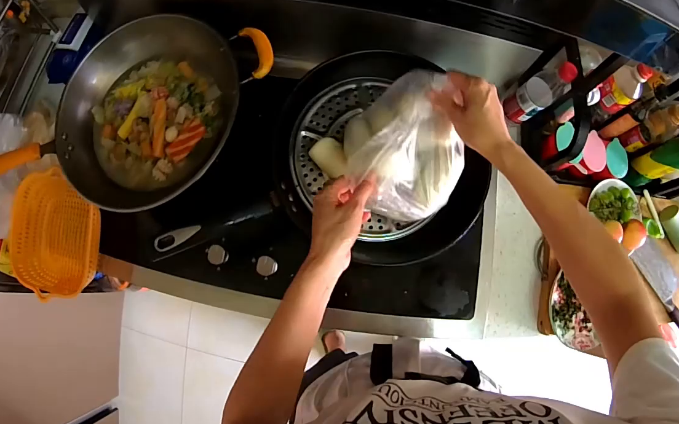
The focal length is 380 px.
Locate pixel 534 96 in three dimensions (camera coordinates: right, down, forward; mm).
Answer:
(363, -207, 612)

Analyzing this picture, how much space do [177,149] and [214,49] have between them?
0.176 m

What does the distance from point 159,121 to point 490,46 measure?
0.722m

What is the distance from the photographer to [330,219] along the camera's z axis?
41.6cm

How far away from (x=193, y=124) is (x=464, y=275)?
55.8 centimetres

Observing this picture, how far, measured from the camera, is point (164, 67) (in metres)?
0.608

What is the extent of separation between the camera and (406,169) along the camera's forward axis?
471mm

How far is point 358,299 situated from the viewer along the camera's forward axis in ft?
2.185

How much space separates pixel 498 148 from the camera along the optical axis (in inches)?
15.28

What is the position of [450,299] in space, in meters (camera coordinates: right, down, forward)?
(0.202, 0.168, 0.672)

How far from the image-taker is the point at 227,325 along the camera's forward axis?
56.73 inches

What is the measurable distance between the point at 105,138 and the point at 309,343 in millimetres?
496

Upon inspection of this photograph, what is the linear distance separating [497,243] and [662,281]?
48.0 cm

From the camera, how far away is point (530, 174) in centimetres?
37.0

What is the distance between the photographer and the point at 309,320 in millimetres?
403

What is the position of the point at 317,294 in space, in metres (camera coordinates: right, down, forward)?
(-0.024, 0.089, 0.404)

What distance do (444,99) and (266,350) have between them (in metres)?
0.357

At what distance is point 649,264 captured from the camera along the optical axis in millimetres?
667
